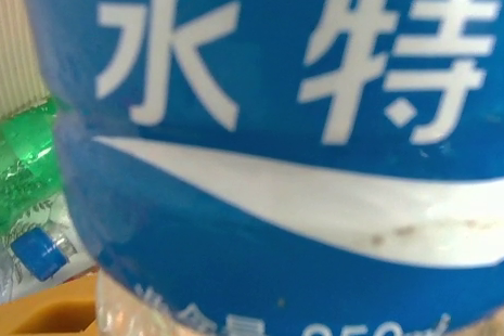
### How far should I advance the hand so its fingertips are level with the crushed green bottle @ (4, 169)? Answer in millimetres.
Approximately 157 millimetres.

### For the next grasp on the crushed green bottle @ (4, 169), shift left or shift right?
The crushed green bottle @ (4, 169)? left.

